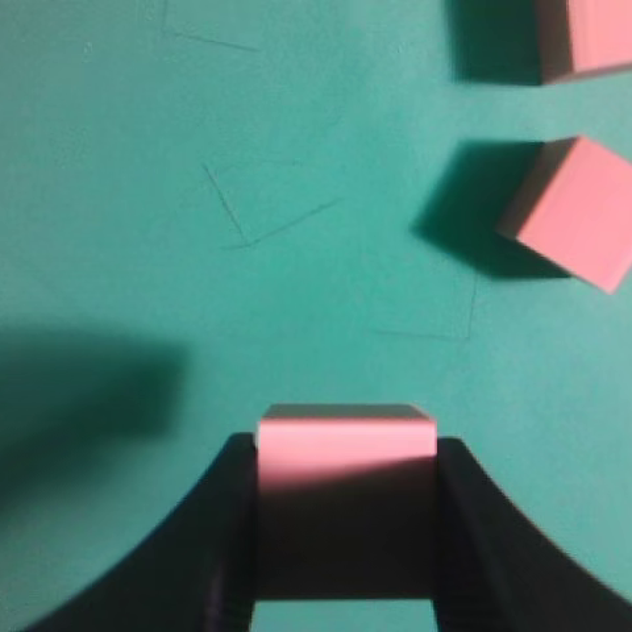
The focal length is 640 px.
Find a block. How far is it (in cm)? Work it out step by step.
Pixel: (346, 473)
Edges: (258, 501), (433, 501)
Apparent size = 433 − 258 = 175 px
Physical size ≈ 2.9 cm
Depth = focal length × physical size / apparent size = 640 × 2.9 / 175 = 10.6 cm
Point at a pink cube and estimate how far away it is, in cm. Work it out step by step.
Pixel: (586, 210)
Edges: (556, 264), (618, 157)
Apparent size = √((618 − 556)² + (264 − 157)²) = 124 px
Physical size ≈ 3.1 cm
Depth = focal length × physical size / apparent size = 640 × 3.1 / 124 = 16.0 cm
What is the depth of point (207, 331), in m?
0.21
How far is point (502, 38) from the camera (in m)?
0.19
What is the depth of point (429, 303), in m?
0.20
